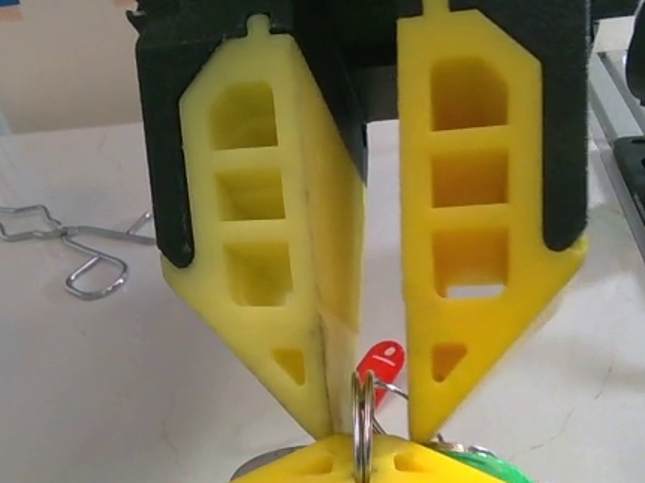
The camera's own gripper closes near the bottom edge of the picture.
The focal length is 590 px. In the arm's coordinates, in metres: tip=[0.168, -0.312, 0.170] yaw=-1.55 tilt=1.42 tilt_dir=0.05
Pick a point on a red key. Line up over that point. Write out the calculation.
Red key: pixel (382, 361)
Where the gripper would land: (365, 467)
Gap right in the picture ≈ -0.013 m (measured in the arm's xy plane; from this camera angle, the point appears right of the landing spot)
Gap up in the picture ≈ 0.162 m
Picture right, in the arm's axes = (cos(yaw), sin(yaw)) = (cos(-1.55), sin(-1.55)) = (0.021, -1.000)
Picture up, in the arm's axes = (-sin(yaw), cos(yaw)) = (1.000, 0.021)
Move = gap right * picture right + gap up * picture up = -0.013 * (0.021, -1.000) + 0.162 * (1.000, 0.021) = (0.162, 0.016) m
Target = tip + move = (0.168, -0.312) + (0.162, 0.016) = (0.330, -0.296) m
Distance to move = sqrt(0.162^2 + 0.016^2) = 0.163 m
Lined up before the move (within 0.02 m)? 0.163 >= 0.02, so no
